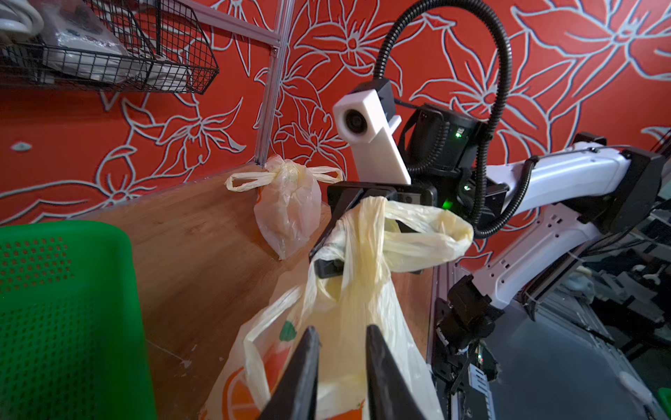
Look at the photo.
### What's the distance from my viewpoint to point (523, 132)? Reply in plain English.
The distance from the camera to point (523, 132) is 22.8 in.

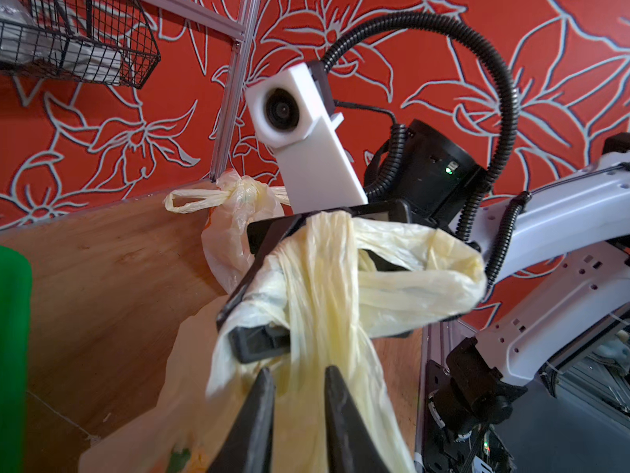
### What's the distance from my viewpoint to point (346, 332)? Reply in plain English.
The distance from the camera to point (346, 332) is 4.1 in.

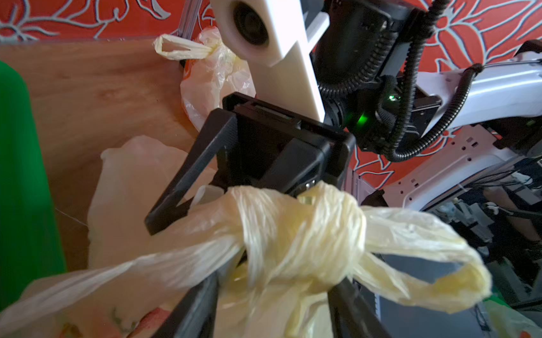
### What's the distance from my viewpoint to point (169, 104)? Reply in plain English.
The distance from the camera to point (169, 104) is 19.1 in.

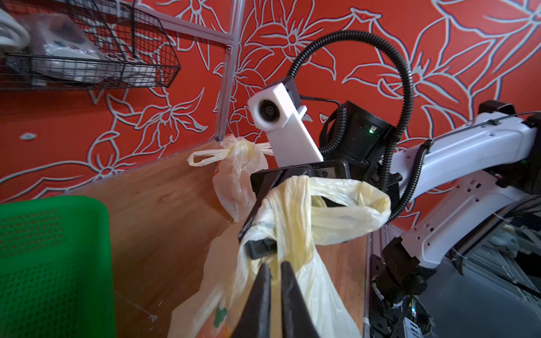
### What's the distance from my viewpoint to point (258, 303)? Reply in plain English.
The distance from the camera to point (258, 303) is 2.7 in.

